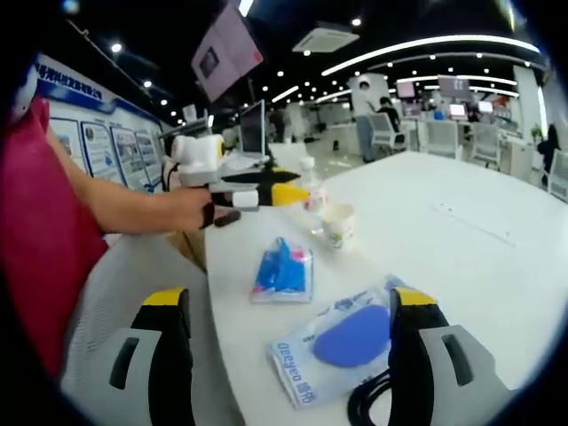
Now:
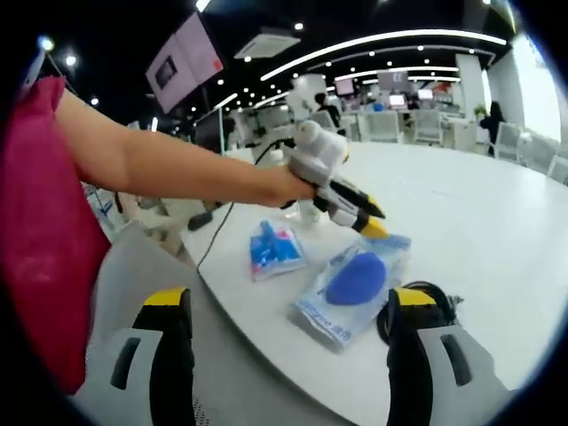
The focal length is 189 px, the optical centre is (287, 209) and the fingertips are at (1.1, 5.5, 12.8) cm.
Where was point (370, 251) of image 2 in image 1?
[385, 305]
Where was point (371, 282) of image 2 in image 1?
[369, 345]
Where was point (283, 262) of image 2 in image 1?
[282, 292]
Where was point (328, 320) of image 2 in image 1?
[299, 375]
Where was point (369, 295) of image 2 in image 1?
[359, 361]
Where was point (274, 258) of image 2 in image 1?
[274, 286]
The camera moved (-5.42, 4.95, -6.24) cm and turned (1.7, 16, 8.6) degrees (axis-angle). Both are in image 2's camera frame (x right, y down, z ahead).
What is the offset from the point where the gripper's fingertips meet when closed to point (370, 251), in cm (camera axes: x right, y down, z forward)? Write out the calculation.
Same point in image 1: (385, 305)
Lens distortion: too large to triangulate
Depth ≈ 30.9 cm
Right of the camera ≈ 14.8 cm
Down from the camera ≈ 7.5 cm
Offset = (right, down, depth) − fingertips = (14.8, 7.5, 30.9) − (1.1, 5.5, 12.8) = (13.7, 2.0, 18.1) cm
Would closing now pinch that exact spot? no
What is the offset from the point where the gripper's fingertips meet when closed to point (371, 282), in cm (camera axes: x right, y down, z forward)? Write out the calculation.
Same point in image 1: (369, 345)
Lens distortion: too large to triangulate
Depth ≈ 24.7 cm
Right of the camera ≈ 12.5 cm
Down from the camera ≈ 10.9 cm
Offset = (right, down, depth) − fingertips = (12.5, 10.9, 24.7) − (1.1, 5.5, 12.8) = (11.4, 5.4, 11.9) cm
Would closing now pinch that exact spot? no
